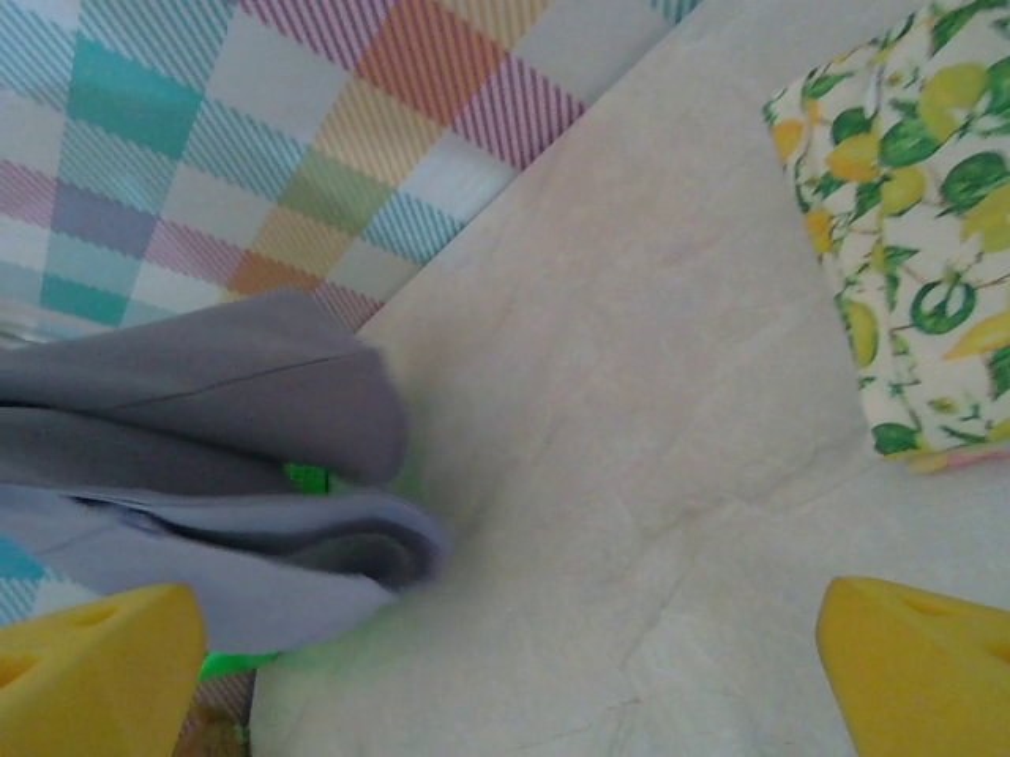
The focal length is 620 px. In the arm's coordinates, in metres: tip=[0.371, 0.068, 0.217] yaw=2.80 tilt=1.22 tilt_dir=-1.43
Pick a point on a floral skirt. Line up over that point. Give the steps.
Floral skirt: pixel (916, 237)
Where the gripper would land: (1000, 676)
Gap right in the picture ≈ 0.039 m, ignoring height (the point only appears left of the landing spot because of the viewpoint)
Gap up in the picture ≈ 0.133 m
Picture right, in the arm's axes = (cos(yaw), sin(yaw)) = (cos(2.80), sin(2.80)) = (-0.942, 0.335)
Picture up, in the arm's axes = (-sin(yaw), cos(yaw)) = (-0.335, -0.942)
Move = gap right × picture right + gap up × picture up = 0.039 × (-0.942, 0.335) + 0.133 × (-0.335, -0.942) = (-0.081, -0.112) m
New position = tip + move = (0.371, 0.068) + (-0.081, -0.112) = (0.290, -0.044) m
Length of the move = √((-0.081)² + (-0.112)²) = 0.138 m
Lined up before moving (within 0.02 m)? 0.138 ≥ 0.02, so no
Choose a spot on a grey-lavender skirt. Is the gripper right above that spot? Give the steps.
Grey-lavender skirt: pixel (205, 458)
Where the gripper would land: (1000, 676)
Gap right in the picture ≈ -0.315 m
Gap up in the picture ≈ 0.133 m
Picture right, in the arm's axes = (cos(yaw), sin(yaw)) = (cos(2.80), sin(2.80)) = (-0.942, 0.335)
Picture up, in the arm's axes = (-sin(yaw), cos(yaw)) = (-0.335, -0.942)
Move = gap right × picture right + gap up × picture up = -0.315 × (-0.942, 0.335) + 0.133 × (-0.335, -0.942) = (0.252, -0.231) m
New position = tip + move = (0.371, 0.068) + (0.252, -0.231) = (0.623, -0.163) m
Length of the move = √(0.252² + (-0.231)²) = 0.342 m
Lined up (within 0.02 m)? 0.342 ≥ 0.02, so no
